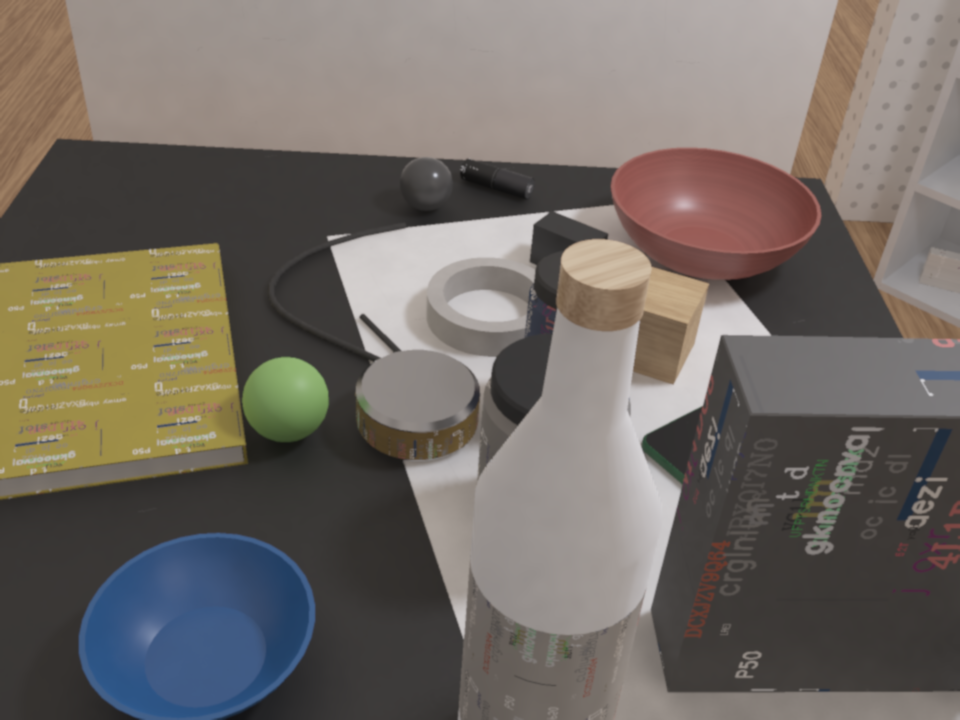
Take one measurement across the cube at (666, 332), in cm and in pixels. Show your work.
Real size ≈ 8.0 cm
Endpoints: (655, 378), (680, 275)
Size in the image = √((680 - 655)² + (378 - 275)²) = 106 px
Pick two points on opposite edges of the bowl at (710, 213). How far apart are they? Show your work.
Real size ≈ 17.3 cm
Endpoints: (613, 201), (816, 228)
Size in the image = √((816 - 613)² + (228 - 201)²) = 205 px
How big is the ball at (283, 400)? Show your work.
Real size ≈ 5.5 cm
Endpoints: (255, 429), (315, 369)
Size in the image = √((315 - 255)² + (429 - 369)²) = 85 px
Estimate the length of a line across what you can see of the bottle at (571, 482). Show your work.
Real size ≈ 6.9 cm
Endpoints: (480, 475), (656, 489)
Size in the image = √((656 - 480)² + (489 - 475)²) = 177 px
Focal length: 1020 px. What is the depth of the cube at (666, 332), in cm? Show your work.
Depth = focal length × real size / size in the image = 1020 × 8.0 / 106 = 77.0 cm
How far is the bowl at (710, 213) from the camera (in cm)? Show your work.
Depth = focal length × real size / size in the image = 1020 × 17.3 / 205 = 86.1 cm
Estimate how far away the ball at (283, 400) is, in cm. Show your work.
Depth = focal length × real size / size in the image = 1020 × 5.5 / 85 = 66.0 cm
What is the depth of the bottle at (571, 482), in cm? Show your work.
Depth = focal length × real size / size in the image = 1020 × 6.9 / 177 = 39.8 cm
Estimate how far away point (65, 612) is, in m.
0.579
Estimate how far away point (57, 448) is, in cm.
65.5
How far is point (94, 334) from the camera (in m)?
0.747
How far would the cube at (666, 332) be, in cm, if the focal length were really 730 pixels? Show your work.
Depth = focal length × real size / size in the image = 730 × 8.0 / 106 = 55.1 cm
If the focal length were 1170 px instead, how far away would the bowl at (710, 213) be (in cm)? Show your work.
Depth = focal length × real size / size in the image = 1170 × 17.3 / 205 = 98.7 cm
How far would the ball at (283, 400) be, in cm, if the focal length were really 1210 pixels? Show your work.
Depth = focal length × real size / size in the image = 1210 × 5.5 / 85 = 78.3 cm
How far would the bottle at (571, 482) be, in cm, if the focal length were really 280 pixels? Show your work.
Depth = focal length × real size / size in the image = 280 × 6.9 / 177 = 10.9 cm
